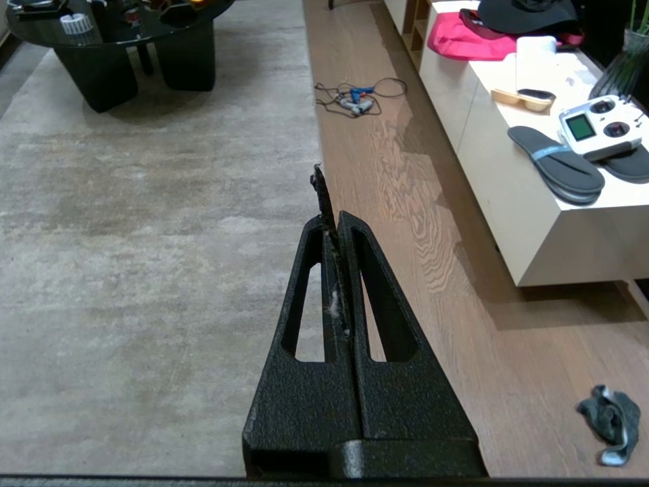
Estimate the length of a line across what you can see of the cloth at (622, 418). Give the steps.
Real span ≈ 10.9 cm
Opposite edges: (594, 431), (641, 411)
Span in the image = √((641 - 594)² + (431 - 411)²) = 51 px
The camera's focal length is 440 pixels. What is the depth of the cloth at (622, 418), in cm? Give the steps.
Depth = focal length × real span / span in the image = 440 × 10.9 / 51 = 94.0 cm
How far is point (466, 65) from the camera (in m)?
1.37
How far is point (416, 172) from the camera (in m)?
1.63
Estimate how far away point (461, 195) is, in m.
1.55
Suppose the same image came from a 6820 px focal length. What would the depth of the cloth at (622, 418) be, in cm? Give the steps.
Depth = focal length × real span / span in the image = 6820 × 10.9 / 51 = 1457.6 cm
